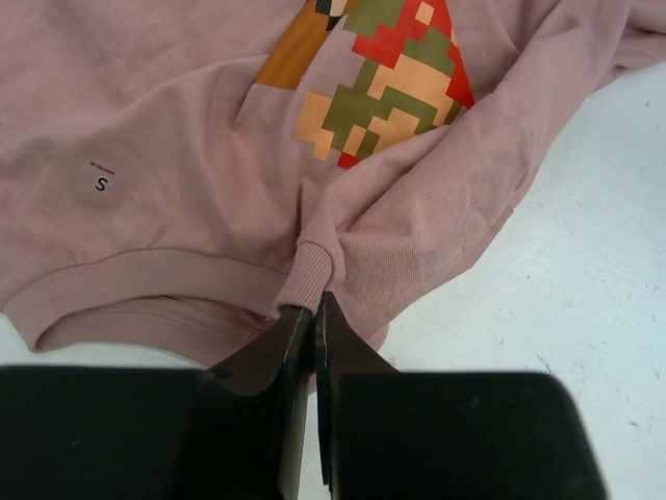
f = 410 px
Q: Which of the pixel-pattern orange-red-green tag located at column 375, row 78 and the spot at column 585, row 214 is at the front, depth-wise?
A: The pixel-pattern orange-red-green tag located at column 375, row 78 is in front.
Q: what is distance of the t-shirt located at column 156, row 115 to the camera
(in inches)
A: Estimated at 8.1 in.
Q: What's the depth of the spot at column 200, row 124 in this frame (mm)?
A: Approximately 211 mm.
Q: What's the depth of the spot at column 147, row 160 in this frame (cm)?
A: That's 21.1 cm.
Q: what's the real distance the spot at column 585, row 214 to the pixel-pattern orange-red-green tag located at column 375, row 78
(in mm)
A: Close to 162 mm.
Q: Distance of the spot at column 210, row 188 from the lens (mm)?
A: It's roughly 215 mm from the lens.
